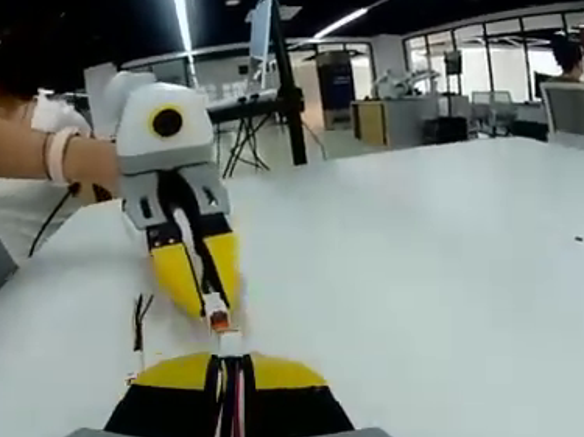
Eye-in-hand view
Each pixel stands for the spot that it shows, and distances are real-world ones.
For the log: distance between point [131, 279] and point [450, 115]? Roughly 5202mm.
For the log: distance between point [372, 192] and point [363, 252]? Roughly 187mm.
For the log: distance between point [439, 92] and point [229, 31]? Roughly 3659mm.
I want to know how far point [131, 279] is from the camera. Roughly 274mm.
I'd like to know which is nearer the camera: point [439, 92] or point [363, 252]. Point [363, 252].
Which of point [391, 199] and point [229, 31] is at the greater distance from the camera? Point [229, 31].
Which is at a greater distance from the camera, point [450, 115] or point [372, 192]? Point [450, 115].
